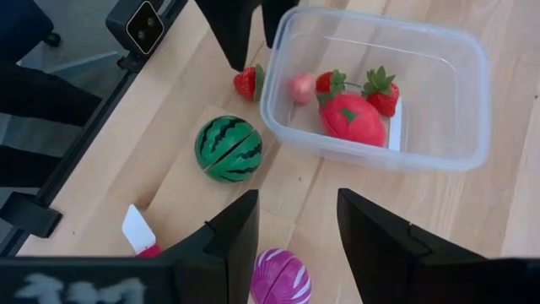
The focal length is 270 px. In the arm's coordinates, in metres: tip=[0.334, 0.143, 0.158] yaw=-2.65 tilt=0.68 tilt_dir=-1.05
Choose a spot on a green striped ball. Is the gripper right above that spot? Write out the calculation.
Green striped ball: at (228, 143)
Going straight down, the gripper lands at: (286, 225)
Offset right in the image ≈ -0.048 m
Offset up in the image ≈ 0.062 m
Image right, in the arm's axes = (cos(yaw), sin(yaw)) = (cos(-2.65), sin(-2.65)) = (-0.882, -0.472)
Image up, in the arm's axes = (-sin(yaw), cos(yaw)) = (0.472, -0.882)
Move = offset right × image right + offset up × image up = -0.048 × (-0.882, -0.472) + 0.062 × (0.472, -0.882) = (0.072, -0.032) m
Target = tip + move = (0.334, 0.143) + (0.072, -0.032) = (0.406, 0.111) m
Length of the move = √(0.072² + (-0.032)²) = 0.079 m
Lined up (within 0.02 m)? 0.079 ≥ 0.02, so no
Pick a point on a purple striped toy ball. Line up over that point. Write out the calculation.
Purple striped toy ball: at (280, 279)
Going straight down, the gripper lands at: (286, 225)
Offset right in the image ≈ -0.006 m
Offset up in the image ≈ -0.043 m
Image right, in the arm's axes = (cos(yaw), sin(yaw)) = (cos(-2.65), sin(-2.65)) = (-0.882, -0.472)
Image up, in the arm's axes = (-sin(yaw), cos(yaw)) = (0.472, -0.882)
Move = offset right × image right + offset up × image up = -0.006 × (-0.882, -0.472) + (-0.043) × (0.472, -0.882) = (-0.015, 0.041) m
Target = tip + move = (0.334, 0.143) + (-0.015, 0.041) = (0.319, 0.184) m
Length of the move = √((-0.015)² + 0.041²) = 0.044 m
Lined up before moving (within 0.02 m)? 0.044 ≥ 0.02, so no
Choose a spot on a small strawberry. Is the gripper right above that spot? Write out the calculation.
Small strawberry: at (381, 91)
Going straight down, the gripper lands at: (286, 225)
Offset right in the image ≈ 0.097 m
Offset up in the image ≈ 0.127 m
Image right, in the arm's axes = (cos(yaw), sin(yaw)) = (cos(-2.65), sin(-2.65)) = (-0.882, -0.472)
Image up, in the arm's axes = (-sin(yaw), cos(yaw)) = (0.472, -0.882)
Move = offset right × image right + offset up × image up = 0.097 × (-0.882, -0.472) + 0.127 × (0.472, -0.882) = (-0.026, -0.158) m
Target = tip + move = (0.334, 0.143) + (-0.026, -0.158) = (0.308, -0.015) m
Length of the move = √((-0.026)² + (-0.158)²) = 0.160 m
Lined up (within 0.02 m)? 0.160 ≥ 0.02, so no
